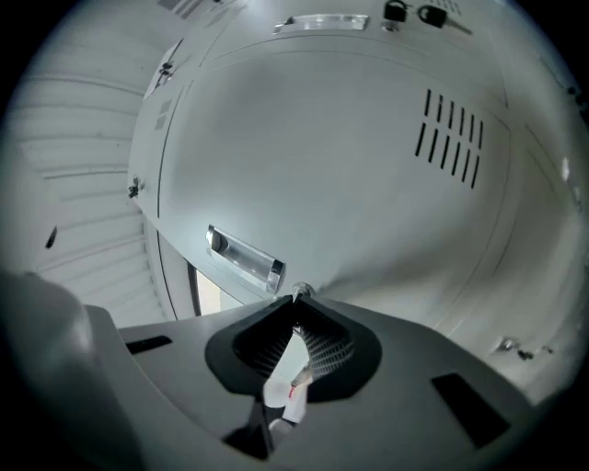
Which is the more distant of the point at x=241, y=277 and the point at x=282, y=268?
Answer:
the point at x=241, y=277
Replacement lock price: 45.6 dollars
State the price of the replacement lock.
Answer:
The replacement lock costs 45.6 dollars.
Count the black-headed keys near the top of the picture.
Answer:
There are two black-headed keys.
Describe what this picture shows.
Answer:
A fisheye view from a gripper faces pale grey locker-style doors with silver handles, slotted vents and keys.
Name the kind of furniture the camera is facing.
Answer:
Pale grey lockers or cabinets
